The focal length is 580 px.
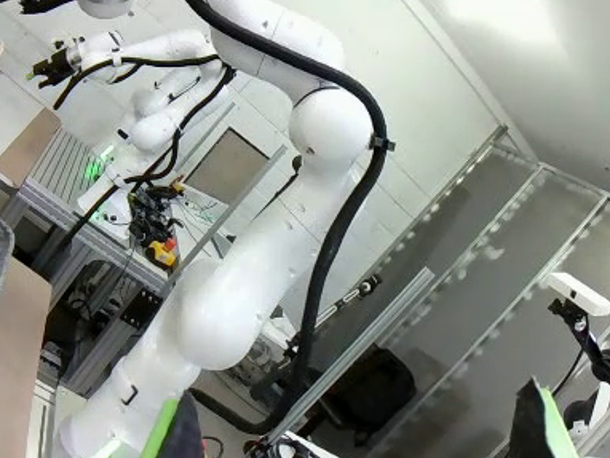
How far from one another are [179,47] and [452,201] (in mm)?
2860

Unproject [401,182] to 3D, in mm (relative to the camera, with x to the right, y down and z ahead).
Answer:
(683, -330, 4064)

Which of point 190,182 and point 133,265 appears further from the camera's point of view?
point 190,182

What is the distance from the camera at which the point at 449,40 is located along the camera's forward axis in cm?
371.1

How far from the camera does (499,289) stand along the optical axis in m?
3.378

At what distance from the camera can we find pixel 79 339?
86.76 inches

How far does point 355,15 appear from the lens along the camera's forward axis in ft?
11.478

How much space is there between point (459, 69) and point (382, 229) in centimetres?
126.5

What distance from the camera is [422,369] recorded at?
11.377 ft

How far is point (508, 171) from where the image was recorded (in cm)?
387.0

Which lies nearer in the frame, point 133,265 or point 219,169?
point 133,265

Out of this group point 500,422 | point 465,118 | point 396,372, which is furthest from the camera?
point 465,118

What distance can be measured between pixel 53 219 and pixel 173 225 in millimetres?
616

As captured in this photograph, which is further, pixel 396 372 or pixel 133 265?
pixel 396 372

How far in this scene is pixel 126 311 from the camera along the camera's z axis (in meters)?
1.971

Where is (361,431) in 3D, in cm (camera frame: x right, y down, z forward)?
(31.5, 113.6, 311.0)

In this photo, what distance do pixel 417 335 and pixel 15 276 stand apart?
121.71 inches

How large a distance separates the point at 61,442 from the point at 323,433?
251.1 centimetres

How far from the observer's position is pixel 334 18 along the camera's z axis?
347.1 cm

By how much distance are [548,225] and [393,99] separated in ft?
4.301

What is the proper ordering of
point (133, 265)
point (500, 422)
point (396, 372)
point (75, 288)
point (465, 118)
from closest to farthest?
point (133, 265)
point (75, 288)
point (500, 422)
point (396, 372)
point (465, 118)

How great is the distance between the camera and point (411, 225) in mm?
4224

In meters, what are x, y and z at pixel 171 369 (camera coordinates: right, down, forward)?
(-0.200, 0.208, 0.834)
